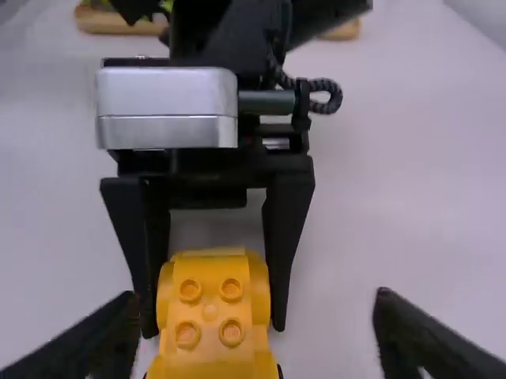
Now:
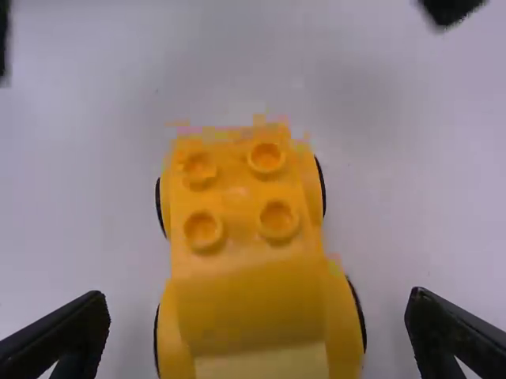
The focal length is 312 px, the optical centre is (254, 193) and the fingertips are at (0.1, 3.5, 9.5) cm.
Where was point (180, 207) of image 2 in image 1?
[175, 314]
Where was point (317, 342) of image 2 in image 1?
out of view
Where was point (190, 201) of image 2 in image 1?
[181, 312]
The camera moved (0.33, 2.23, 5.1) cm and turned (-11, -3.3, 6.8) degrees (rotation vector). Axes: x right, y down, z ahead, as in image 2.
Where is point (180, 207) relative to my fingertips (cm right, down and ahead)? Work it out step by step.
Same point in image 1: (175, 314)
Lens distortion: small
Without the rotation = (175, 314) rotated by (11, 3.3, -6.8) degrees = (208, 255)
Parallax in y = 255 - 207 = 48 px
Pixels from centre = 255 - 193 = 62 px
Depth = (focal length * move down - pixels from centre * move ahead) / parallax = (312 * 2.23 - 62 * 5.1) / 48 = (695.76 - 316.2) / 48 = 379.56 / 48 = 7.9 cm
Right of the camera = (x - centre x) * depth / focal length = (180 - 254) * 7.9 / 312 = -1.9 cm
Down from the camera = (y - centre y) * depth / focal length = (207 - 193) * 7.9 / 312 = 0.4 cm
Offset = (right, down, depth) - fingertips = (-1.9, 0.4, 7.9) - (0.1, 3.5, 9.5) = (-2.0, -3.1, -1.6) cm
Between the fingers? no
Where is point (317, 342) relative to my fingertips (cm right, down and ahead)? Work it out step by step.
Same point in image 1: out of view, so can't triangulate
Depth ~ 7.6 cm
Right of the camera = (x - centre x) * depth / focal length = (317 - 254) * 7.6 / 312 = 1.5 cm
Down from the camera = (y - centre y) * depth / focal length = (342 - 193) * 7.6 / 312 = 3.6 cm
Offset = (right, down, depth) - fingertips = (1.5, 3.6, 7.6) - (0.1, 3.5, 9.5) = (1.4, 0.1, -1.9) cm
Between the fingers? yes
